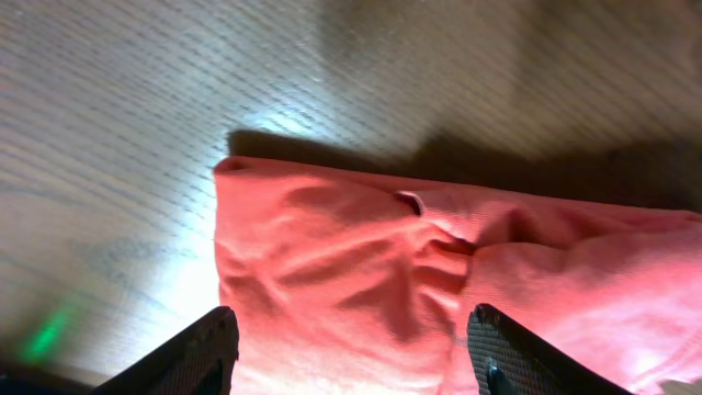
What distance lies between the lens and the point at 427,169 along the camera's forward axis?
0.15 meters

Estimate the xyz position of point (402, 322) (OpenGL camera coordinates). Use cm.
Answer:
(2.1, -5.4, -15.6)

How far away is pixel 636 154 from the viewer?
15.0 centimetres

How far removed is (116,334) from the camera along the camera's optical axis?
229mm

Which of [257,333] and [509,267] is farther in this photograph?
[257,333]

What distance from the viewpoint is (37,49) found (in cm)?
12.6

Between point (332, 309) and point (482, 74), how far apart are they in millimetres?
114

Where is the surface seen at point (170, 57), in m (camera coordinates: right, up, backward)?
(-0.066, 0.051, -0.127)

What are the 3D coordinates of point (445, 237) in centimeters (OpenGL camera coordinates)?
(3.9, -1.6, -14.9)

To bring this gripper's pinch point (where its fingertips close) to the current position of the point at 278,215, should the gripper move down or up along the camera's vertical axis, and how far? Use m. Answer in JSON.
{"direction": "up", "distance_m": 0.027}

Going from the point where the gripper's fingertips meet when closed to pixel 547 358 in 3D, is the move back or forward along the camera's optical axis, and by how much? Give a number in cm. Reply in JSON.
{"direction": "back", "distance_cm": 3.2}

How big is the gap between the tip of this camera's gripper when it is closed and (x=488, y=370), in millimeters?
36

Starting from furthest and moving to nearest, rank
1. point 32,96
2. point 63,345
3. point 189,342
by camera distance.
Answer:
point 63,345 > point 32,96 > point 189,342

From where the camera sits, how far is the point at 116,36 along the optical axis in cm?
12.3

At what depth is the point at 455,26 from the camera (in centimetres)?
12.1

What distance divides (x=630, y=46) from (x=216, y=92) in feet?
0.49

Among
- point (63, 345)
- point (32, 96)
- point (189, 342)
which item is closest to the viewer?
point (189, 342)

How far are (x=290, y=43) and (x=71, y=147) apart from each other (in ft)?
0.34

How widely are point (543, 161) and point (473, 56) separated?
0.06 metres

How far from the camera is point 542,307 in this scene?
0.462ft

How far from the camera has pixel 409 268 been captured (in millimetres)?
154

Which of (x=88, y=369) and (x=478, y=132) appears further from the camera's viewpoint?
(x=88, y=369)

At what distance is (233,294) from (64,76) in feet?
0.36

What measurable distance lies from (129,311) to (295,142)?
160mm

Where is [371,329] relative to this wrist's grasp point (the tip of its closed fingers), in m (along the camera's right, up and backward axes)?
(0.009, -0.024, -0.062)

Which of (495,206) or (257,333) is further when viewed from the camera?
(257,333)

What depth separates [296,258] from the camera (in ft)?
0.51
